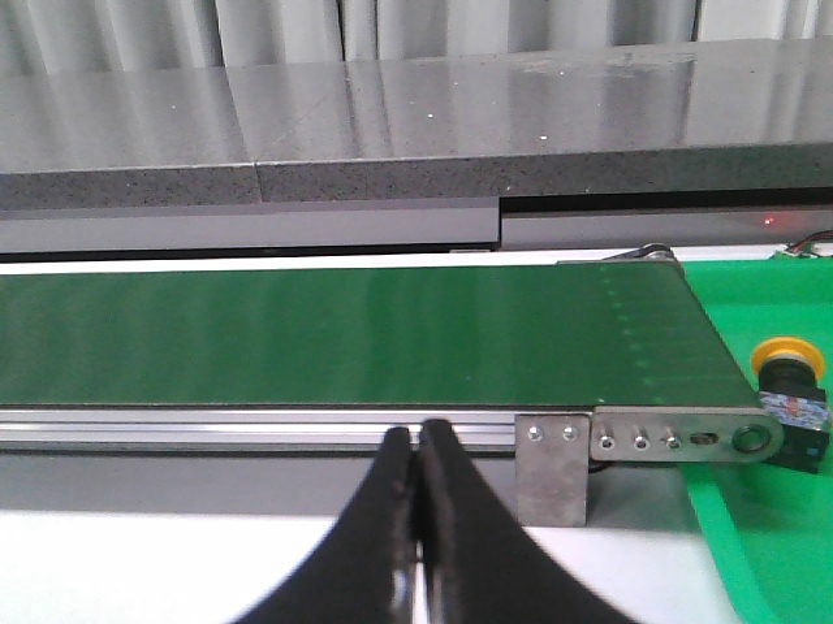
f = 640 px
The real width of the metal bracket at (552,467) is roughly 0.03 metres.
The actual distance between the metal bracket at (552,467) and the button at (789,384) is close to 0.15 metres.
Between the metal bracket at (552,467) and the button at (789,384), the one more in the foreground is the metal bracket.
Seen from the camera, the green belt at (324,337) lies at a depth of 0.36 metres.
